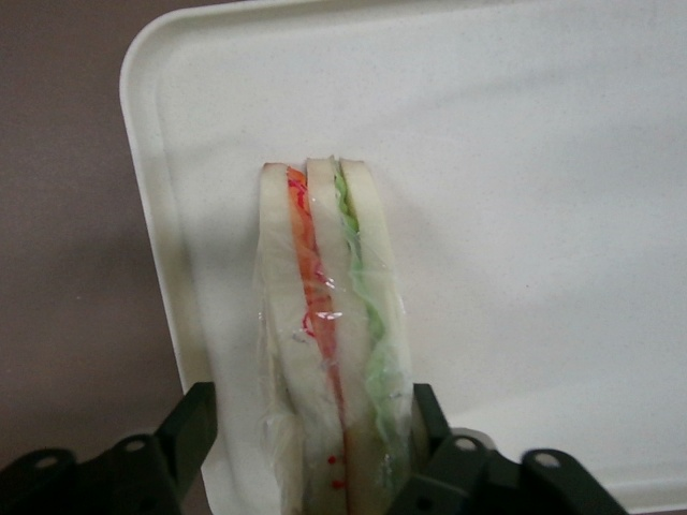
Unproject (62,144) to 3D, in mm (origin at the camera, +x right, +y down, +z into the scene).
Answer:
(-132, -55, 193)

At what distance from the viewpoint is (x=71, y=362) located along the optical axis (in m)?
0.216

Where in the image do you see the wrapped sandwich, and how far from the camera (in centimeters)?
(332, 342), 13.7 centimeters

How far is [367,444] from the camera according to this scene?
0.442ft

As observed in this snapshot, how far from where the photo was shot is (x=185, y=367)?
0.684ft

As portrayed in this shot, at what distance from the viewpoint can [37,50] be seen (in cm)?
18.4

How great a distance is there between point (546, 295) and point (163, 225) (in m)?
0.188

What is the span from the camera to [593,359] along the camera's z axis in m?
0.214

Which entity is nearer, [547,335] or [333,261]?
[333,261]

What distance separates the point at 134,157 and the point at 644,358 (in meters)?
0.267

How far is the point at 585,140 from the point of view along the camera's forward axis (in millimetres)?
191

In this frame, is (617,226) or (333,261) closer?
(333,261)

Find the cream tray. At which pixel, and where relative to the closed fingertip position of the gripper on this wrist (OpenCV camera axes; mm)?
(536, 215), offset (103, -75, 34)

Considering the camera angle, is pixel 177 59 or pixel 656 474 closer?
pixel 177 59

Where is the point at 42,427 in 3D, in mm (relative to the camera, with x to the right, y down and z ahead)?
(-165, 89, 224)

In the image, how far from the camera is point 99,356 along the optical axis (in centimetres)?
21.5

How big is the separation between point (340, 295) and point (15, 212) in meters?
0.172

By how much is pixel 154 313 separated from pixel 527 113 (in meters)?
0.204

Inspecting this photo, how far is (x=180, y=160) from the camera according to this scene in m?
0.191
